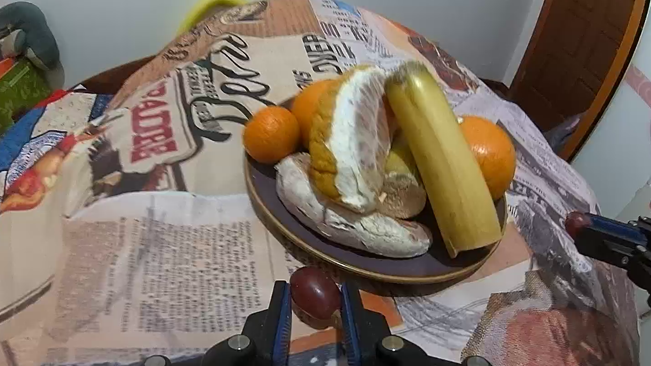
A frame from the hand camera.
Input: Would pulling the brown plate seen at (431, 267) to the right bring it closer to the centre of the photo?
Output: No
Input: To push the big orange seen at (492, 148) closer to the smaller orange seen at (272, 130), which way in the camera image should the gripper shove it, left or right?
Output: Left
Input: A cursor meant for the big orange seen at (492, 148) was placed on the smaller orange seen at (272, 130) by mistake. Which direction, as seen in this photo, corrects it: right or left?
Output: Right
